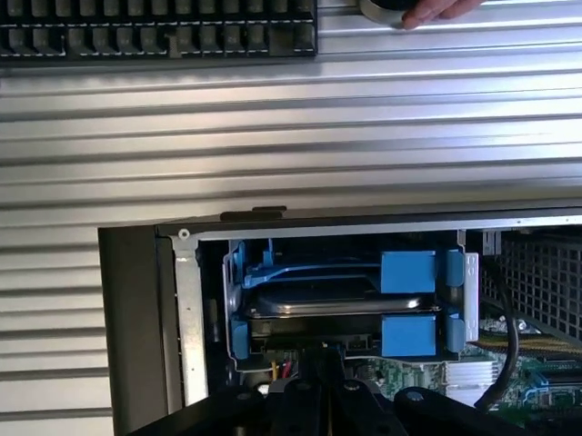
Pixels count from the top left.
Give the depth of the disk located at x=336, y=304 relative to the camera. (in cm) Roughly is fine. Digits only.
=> 18
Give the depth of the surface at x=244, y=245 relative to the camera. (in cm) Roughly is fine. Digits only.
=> 21
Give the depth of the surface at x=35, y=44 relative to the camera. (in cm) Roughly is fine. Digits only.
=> 29
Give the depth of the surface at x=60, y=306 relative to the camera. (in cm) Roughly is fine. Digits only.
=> 34
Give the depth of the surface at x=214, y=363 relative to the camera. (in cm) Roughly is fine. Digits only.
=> 17
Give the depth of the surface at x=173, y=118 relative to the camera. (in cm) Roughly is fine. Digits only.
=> 33
